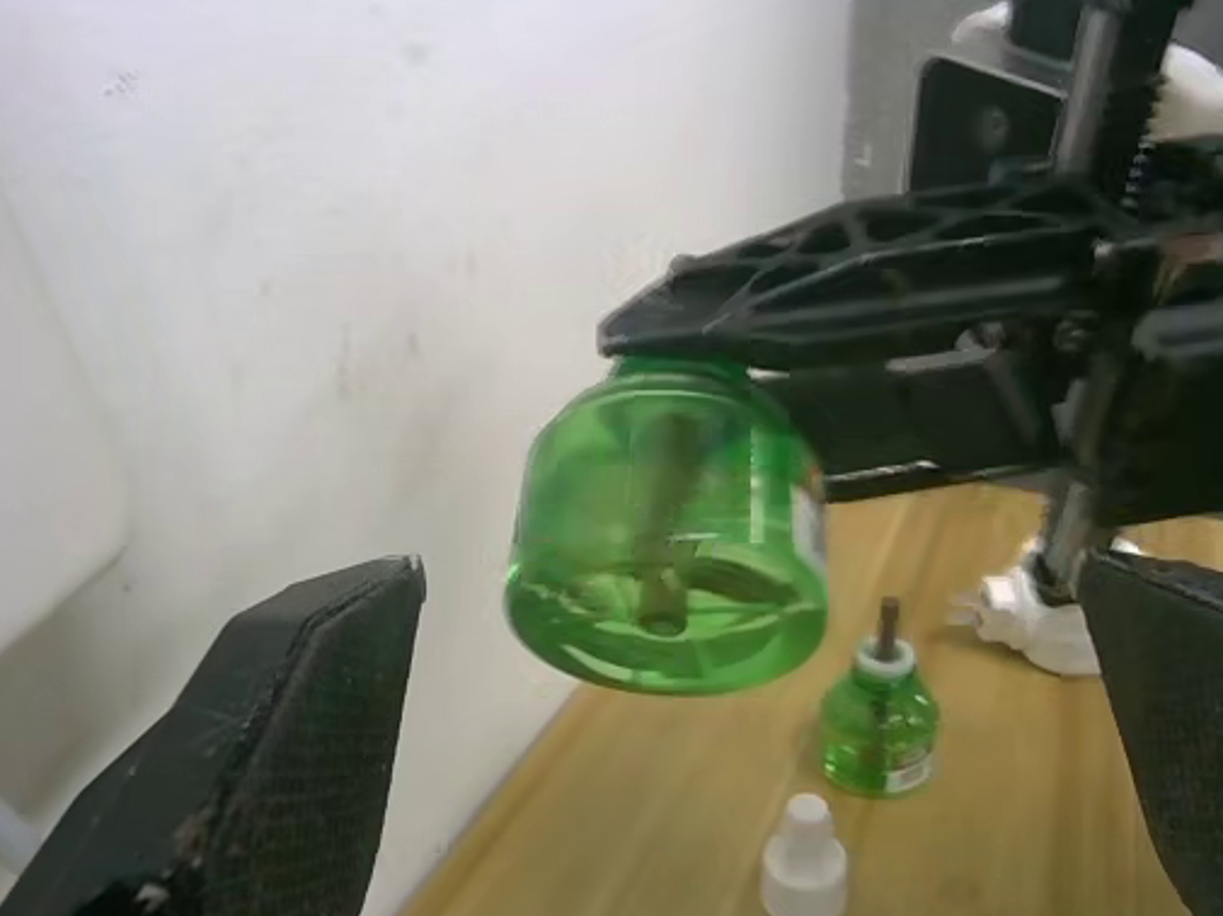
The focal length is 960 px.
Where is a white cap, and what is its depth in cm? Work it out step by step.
Position in the image: (800, 863)
Edge pixels: (764, 861), (846, 861)
Size in the image = 846 - 764 = 82 px
Actual size: about 2.5 cm
Distance = focal length * actual size / size in the image = 960 * 2.5 / 82 = 29.3 cm
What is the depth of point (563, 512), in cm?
12.6
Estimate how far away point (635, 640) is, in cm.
12.9
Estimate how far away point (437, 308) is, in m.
0.281
